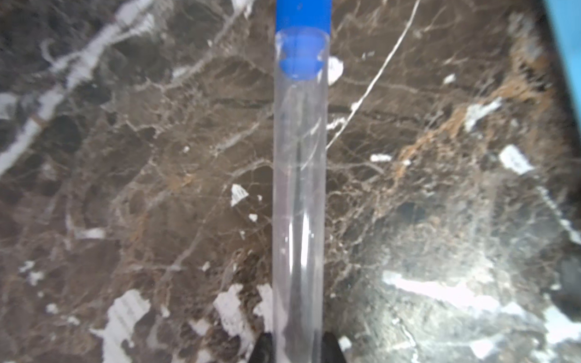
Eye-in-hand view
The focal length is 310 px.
Distance of the worktop at pixel (55, 184) from the lens? Answer in m. About 0.113m from the camera.
Distance of the worktop at pixel (55, 184) relative to the spot at (259, 16)? Answer in m. roughly 0.091m
Let me know the depth of the spot at (539, 220). Answer in m. The camera is 0.105m from the spot at (539, 220).
Depth of the spot at (89, 151) from the viewer? Answer in m. I'd say 0.111m.
